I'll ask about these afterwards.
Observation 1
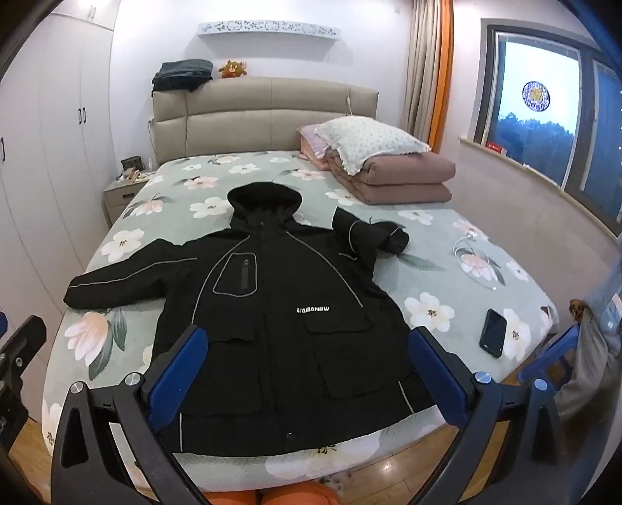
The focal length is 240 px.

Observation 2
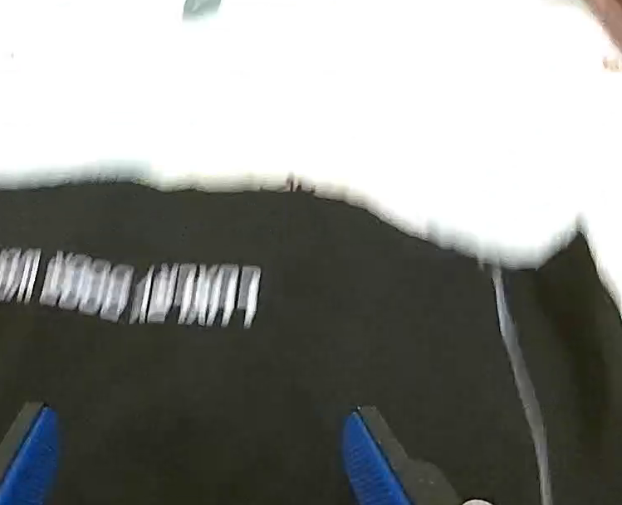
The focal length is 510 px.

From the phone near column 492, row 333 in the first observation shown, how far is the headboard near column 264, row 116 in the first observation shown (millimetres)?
1838 millimeters
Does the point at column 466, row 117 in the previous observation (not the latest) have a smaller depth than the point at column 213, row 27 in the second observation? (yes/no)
No
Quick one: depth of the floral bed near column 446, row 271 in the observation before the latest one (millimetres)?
642 millimeters
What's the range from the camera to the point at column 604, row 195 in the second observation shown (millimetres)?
322 millimeters
